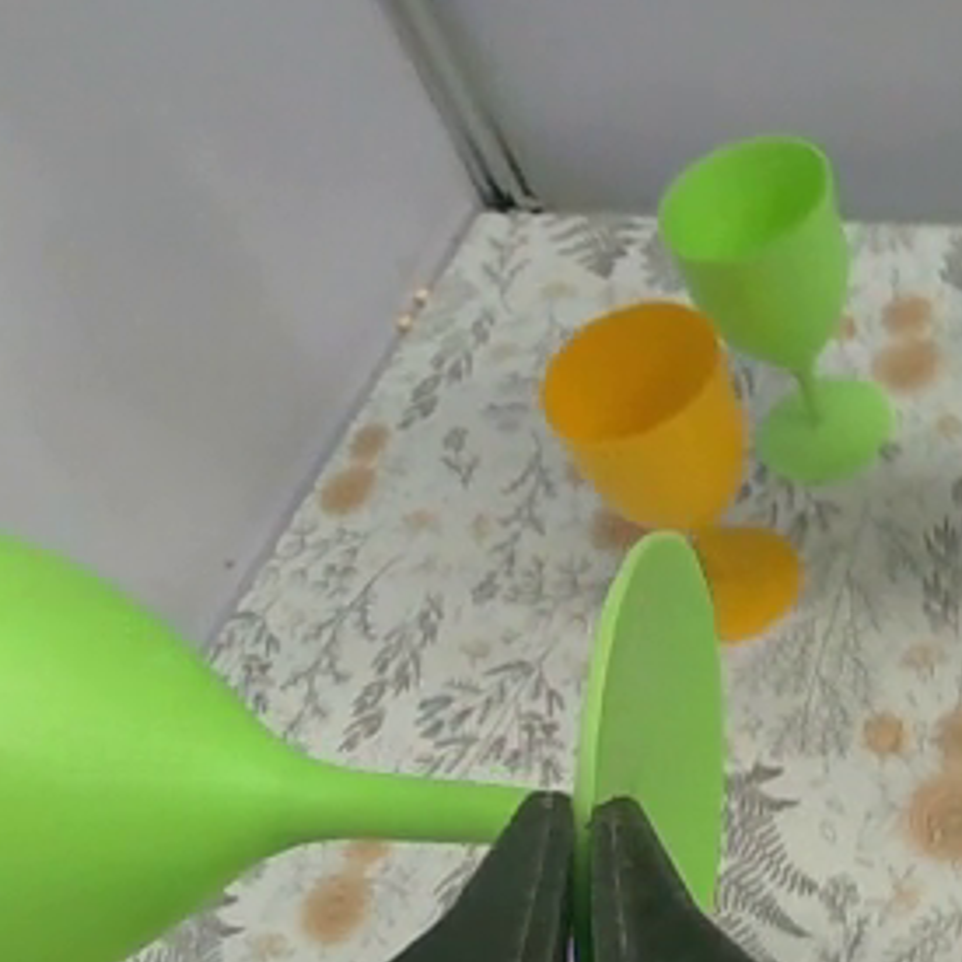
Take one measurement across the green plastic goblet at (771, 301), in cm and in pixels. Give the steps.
Physical size ≈ 18.3 cm
Edge pixels: (733, 146), (816, 479)
Apparent size = √((816 - 733)² + (479 - 146)²) = 343 px
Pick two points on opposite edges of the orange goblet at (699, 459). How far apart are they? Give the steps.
Physical size ≈ 6.8 cm
Edge pixels: (623, 516), (744, 427)
Apparent size = √((744 - 623)² + (516 - 427)²) = 150 px
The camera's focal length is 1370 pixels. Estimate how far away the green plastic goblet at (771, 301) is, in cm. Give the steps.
Distance from the camera = focal length · physical size / apparent size = 1370 · 18.3 / 343 = 73.1 cm
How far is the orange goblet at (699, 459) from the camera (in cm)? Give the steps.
Distance from the camera = focal length · physical size / apparent size = 1370 · 6.8 / 150 = 62.1 cm
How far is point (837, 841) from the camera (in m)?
0.624
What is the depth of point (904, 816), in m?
0.618
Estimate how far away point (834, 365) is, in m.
0.784
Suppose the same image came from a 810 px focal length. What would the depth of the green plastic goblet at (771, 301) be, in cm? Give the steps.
Distance from the camera = focal length · physical size / apparent size = 810 · 18.3 / 343 = 43.2 cm
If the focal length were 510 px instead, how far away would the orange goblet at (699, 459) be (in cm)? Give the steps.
Distance from the camera = focal length · physical size / apparent size = 510 · 6.8 / 150 = 23.1 cm
